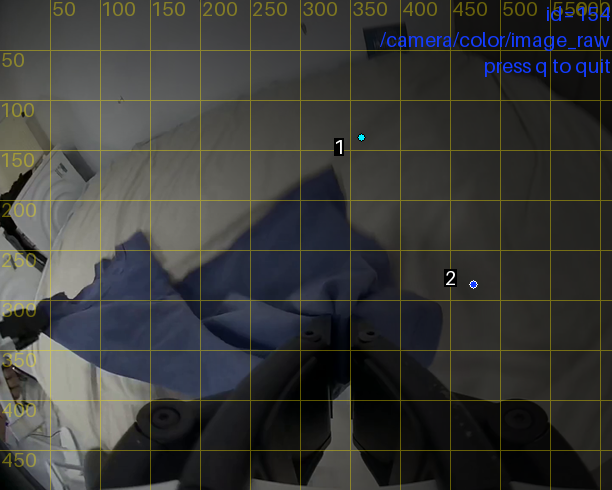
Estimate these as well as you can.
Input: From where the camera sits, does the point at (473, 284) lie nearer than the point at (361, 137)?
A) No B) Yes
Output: B)
